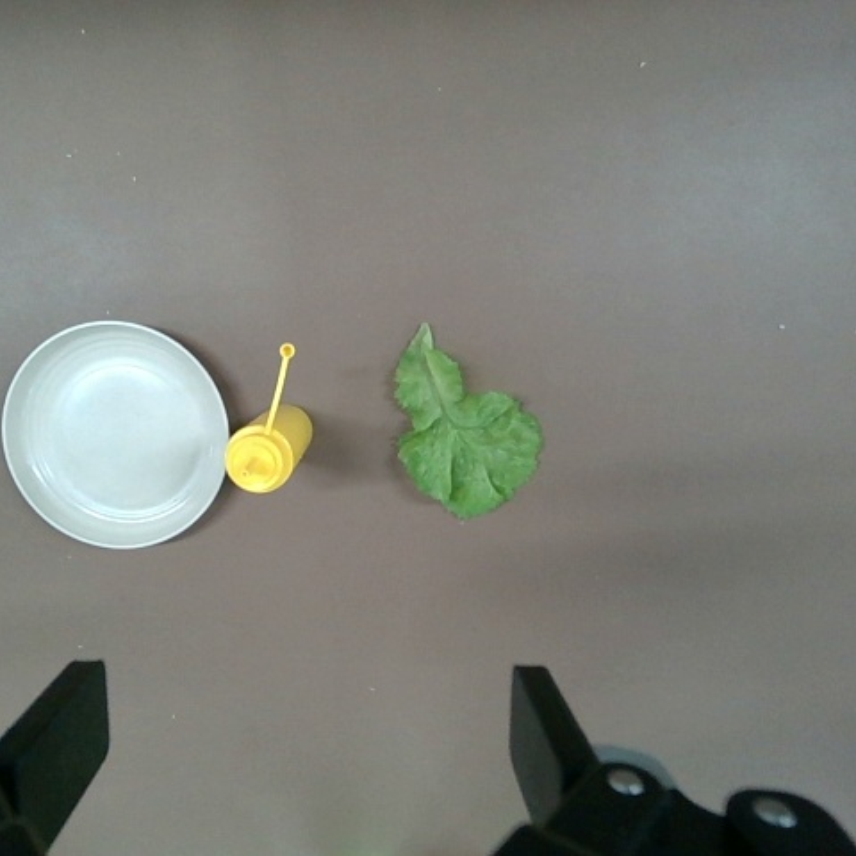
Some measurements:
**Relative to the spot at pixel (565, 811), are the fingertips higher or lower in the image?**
higher

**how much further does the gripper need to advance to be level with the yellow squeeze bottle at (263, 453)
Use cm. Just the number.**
29.9

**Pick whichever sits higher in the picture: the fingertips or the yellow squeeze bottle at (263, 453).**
the yellow squeeze bottle at (263, 453)

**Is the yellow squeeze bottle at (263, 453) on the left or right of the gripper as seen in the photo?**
left

